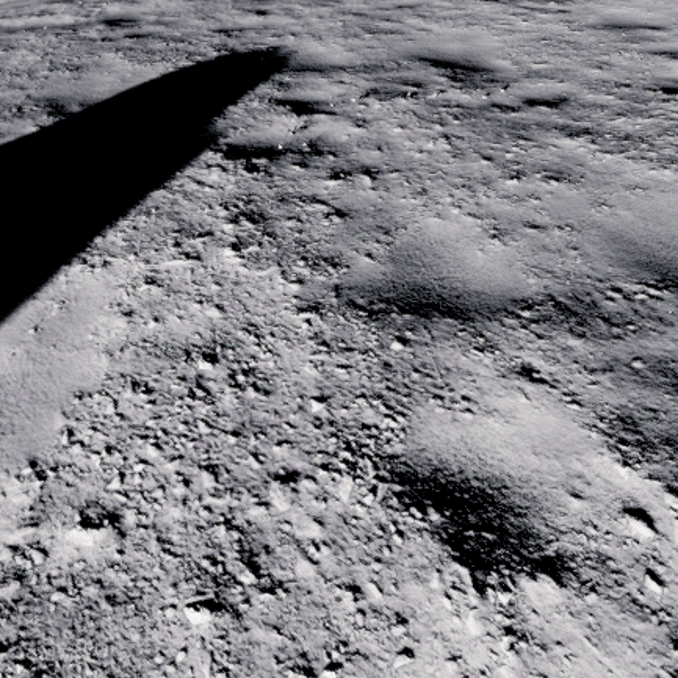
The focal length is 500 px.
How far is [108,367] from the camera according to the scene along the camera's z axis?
2564mm

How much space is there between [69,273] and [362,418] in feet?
6.85

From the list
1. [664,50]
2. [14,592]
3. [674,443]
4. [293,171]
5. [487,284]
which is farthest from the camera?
[664,50]

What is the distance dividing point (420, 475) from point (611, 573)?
2.33ft

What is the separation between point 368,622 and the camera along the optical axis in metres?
1.77

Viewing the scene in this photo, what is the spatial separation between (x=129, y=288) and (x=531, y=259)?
2.39m

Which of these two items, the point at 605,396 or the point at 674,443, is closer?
the point at 674,443

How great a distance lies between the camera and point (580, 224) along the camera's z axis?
3143mm

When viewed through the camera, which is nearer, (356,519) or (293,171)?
(356,519)

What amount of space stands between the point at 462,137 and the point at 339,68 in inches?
87.7

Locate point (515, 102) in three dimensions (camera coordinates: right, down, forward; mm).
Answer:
(1684, -2253, 4525)

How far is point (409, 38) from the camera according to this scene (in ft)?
20.0

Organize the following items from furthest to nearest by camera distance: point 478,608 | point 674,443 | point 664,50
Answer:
point 664,50, point 674,443, point 478,608

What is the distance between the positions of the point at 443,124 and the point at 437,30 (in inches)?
119

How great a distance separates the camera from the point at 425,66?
5.34m

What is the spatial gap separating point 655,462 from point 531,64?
478cm

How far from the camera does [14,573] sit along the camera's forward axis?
1.95 m

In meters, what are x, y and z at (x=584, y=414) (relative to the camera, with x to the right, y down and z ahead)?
(1.06, 0.31, 2.20)

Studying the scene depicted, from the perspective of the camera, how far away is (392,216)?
330cm

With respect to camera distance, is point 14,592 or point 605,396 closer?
point 14,592

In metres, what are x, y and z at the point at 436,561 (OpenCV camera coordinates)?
(0.35, 0.77, 1.87)

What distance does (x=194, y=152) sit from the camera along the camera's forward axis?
4.11 metres

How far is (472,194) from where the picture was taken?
3444mm
